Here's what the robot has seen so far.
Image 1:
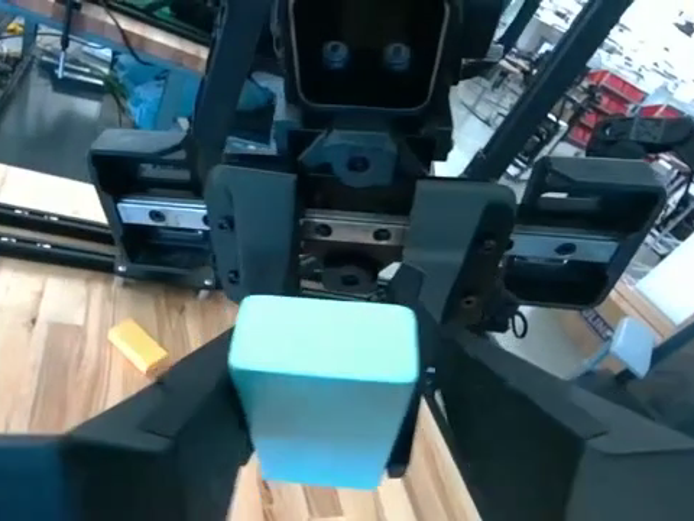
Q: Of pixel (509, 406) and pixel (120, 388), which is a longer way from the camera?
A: pixel (120, 388)
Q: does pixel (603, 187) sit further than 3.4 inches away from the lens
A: yes
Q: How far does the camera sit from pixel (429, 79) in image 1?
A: 5.8 inches
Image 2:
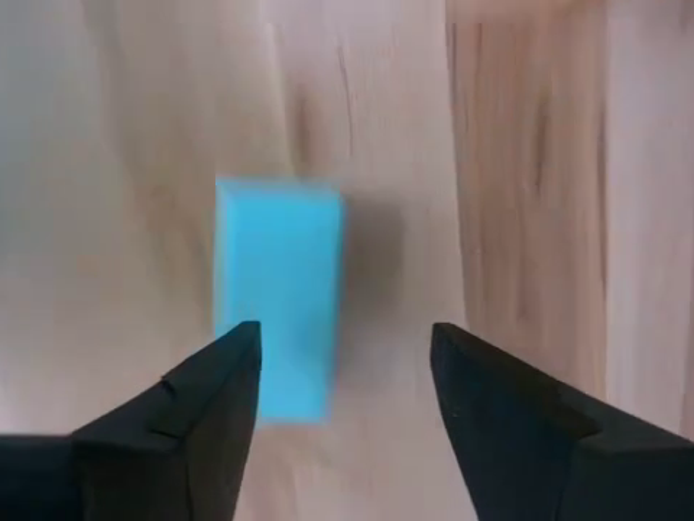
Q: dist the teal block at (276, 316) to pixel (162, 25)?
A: 3.1 inches
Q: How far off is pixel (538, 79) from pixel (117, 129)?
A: 4.5 inches
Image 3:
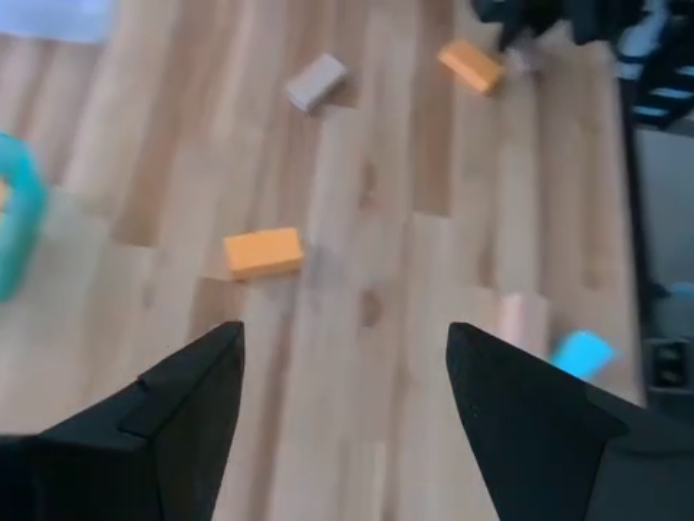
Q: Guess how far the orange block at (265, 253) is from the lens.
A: 15.1 inches
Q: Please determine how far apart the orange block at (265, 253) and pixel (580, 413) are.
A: 13.0 inches
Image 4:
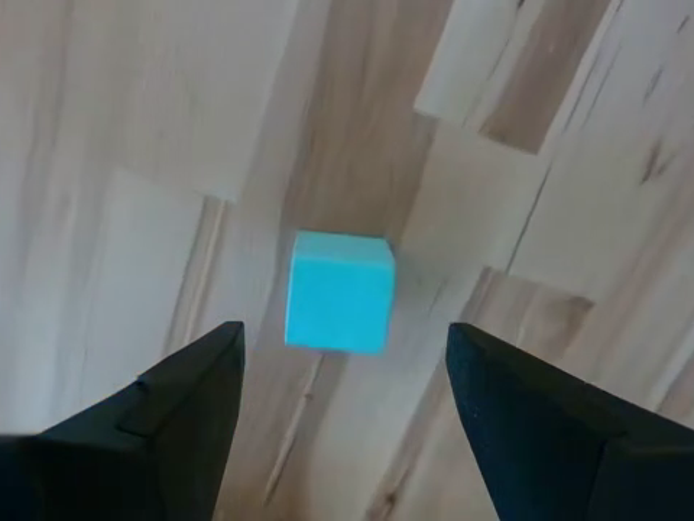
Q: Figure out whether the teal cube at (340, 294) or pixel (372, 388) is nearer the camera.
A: the teal cube at (340, 294)
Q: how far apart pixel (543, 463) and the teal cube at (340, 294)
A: 2.8 inches
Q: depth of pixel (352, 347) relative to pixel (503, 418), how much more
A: 2.2 inches
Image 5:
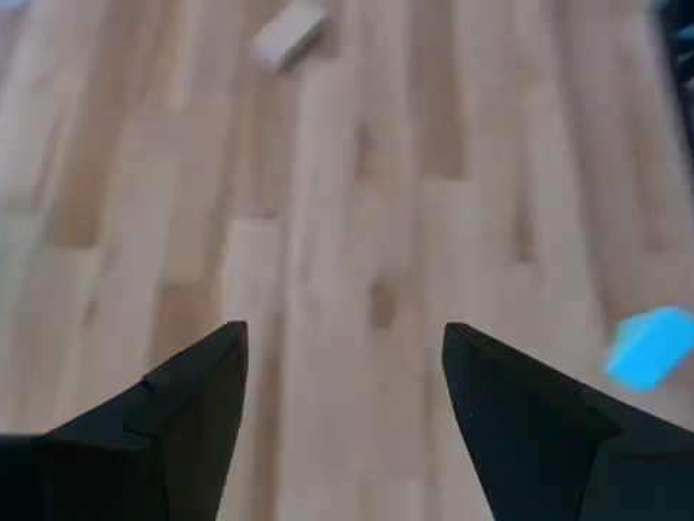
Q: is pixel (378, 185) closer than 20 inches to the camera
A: yes
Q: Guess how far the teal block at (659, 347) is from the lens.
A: 12.3 inches
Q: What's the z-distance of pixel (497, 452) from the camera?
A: 3.4 inches
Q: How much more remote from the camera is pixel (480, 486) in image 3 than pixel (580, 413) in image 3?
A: 12.6 inches
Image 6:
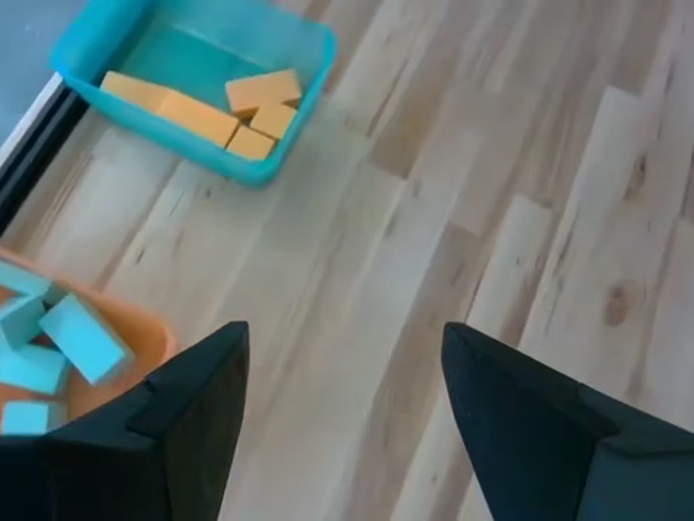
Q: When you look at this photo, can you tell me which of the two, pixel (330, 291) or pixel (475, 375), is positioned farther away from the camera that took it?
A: pixel (330, 291)
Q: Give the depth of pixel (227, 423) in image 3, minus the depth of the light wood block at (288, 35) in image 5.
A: -11.0 inches
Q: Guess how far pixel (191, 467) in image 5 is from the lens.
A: 2.6 inches
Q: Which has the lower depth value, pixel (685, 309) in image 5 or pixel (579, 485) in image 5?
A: pixel (579, 485) in image 5
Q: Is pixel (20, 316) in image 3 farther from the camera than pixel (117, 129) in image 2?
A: yes
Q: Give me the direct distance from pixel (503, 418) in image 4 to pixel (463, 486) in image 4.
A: 5.3 inches
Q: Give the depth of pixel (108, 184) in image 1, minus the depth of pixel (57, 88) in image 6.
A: -8.1 inches
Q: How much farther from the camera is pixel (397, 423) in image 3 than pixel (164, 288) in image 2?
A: 10.3 inches
